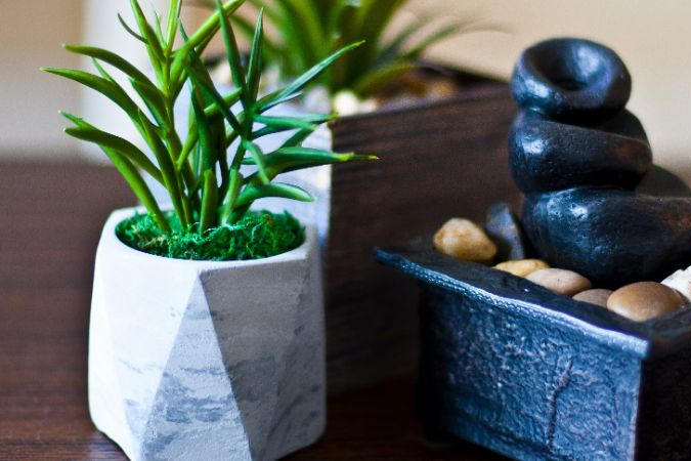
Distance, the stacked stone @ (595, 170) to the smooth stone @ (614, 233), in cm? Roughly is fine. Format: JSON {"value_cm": 3}
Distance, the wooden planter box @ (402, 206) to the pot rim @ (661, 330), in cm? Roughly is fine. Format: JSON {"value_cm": 22}
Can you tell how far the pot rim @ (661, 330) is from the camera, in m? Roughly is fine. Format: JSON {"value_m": 0.68}
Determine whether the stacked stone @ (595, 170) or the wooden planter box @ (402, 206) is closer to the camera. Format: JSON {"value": "stacked stone"}
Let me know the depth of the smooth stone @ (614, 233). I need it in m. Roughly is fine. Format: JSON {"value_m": 0.74}
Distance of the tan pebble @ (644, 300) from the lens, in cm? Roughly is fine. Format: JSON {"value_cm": 71}
